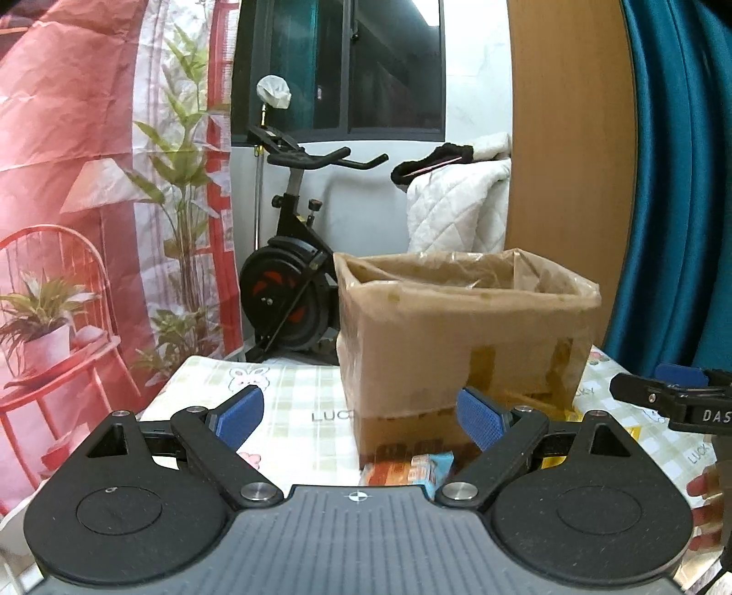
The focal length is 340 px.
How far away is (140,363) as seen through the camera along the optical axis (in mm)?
815

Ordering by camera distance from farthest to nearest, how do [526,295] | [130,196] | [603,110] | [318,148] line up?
1. [318,148]
2. [130,196]
3. [603,110]
4. [526,295]

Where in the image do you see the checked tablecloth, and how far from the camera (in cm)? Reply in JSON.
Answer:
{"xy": [293, 394], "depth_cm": 50.4}

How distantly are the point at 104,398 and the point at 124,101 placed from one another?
0.76 m

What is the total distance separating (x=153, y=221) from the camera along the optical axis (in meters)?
0.78

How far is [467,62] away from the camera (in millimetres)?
1013

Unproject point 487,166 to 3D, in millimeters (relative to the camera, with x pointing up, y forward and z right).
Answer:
(389, 834, 364)

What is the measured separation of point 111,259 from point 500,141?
3.610 feet

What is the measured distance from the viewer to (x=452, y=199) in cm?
84.4

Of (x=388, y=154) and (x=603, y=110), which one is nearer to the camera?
(x=603, y=110)

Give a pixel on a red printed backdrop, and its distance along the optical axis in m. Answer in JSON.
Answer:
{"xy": [92, 183], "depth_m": 0.580}

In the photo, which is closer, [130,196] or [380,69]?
[130,196]

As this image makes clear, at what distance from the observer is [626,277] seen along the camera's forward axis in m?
0.59

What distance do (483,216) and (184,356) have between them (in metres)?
0.97

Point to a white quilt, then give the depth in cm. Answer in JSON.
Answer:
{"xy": [458, 211], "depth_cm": 83.5}

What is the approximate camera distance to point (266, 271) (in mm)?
1365

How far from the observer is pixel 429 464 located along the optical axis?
0.971 ft

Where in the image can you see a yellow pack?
(577,414)

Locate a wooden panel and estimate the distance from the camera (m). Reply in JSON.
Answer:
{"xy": [567, 137], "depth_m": 0.574}

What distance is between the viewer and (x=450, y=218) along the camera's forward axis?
2.788 ft

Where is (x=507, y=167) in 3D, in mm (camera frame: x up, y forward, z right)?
(398, 843, 431)

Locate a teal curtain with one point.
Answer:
[682, 183]

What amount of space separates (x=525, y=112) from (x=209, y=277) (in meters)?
1.00
